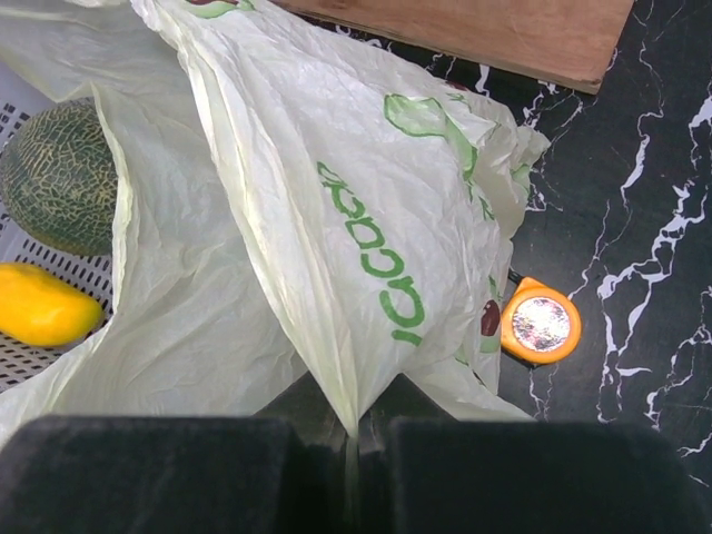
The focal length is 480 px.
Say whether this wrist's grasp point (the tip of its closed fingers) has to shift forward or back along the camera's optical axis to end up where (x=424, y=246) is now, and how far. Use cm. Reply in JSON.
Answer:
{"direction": "back", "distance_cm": 3.6}

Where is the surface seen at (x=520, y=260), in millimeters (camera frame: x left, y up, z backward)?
(-131, 5, -384)

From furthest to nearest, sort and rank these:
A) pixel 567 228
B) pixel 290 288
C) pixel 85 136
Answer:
pixel 567 228
pixel 85 136
pixel 290 288

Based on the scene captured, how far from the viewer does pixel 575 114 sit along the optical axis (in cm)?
40.0

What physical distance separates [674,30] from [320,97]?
1.369 feet

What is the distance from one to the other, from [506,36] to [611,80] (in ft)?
0.313

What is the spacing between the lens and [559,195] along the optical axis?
0.389 meters

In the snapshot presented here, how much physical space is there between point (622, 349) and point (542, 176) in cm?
14.9

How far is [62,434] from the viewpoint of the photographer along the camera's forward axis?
3.3cm

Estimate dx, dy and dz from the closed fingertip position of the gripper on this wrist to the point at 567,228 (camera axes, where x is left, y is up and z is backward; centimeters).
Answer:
(-16.9, 5.1, -23.3)

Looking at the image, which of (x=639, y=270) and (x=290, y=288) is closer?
(x=290, y=288)

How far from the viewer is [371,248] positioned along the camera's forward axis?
4.19 inches

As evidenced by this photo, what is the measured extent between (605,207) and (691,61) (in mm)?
144

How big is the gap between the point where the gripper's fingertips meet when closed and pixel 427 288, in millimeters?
46

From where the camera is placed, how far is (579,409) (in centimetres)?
35.3

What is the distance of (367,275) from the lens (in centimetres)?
10.3

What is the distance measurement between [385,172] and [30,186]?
31.8 cm

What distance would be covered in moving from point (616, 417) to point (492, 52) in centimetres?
31.2

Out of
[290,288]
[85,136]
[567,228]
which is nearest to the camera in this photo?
[290,288]

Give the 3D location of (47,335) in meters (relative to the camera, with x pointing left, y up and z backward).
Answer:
(0.255, -0.056, -0.397)

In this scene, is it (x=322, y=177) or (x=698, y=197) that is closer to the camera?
(x=322, y=177)

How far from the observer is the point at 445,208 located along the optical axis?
122 millimetres

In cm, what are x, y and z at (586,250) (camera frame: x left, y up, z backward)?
(-18.2, 1.3, -37.6)

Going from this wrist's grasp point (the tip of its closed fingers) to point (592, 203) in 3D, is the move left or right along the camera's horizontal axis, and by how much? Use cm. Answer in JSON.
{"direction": "right", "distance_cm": 18.9}

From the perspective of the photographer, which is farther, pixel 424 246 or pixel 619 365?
pixel 619 365

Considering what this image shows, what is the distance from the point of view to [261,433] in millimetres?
35

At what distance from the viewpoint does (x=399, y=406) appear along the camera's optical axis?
8.4 cm
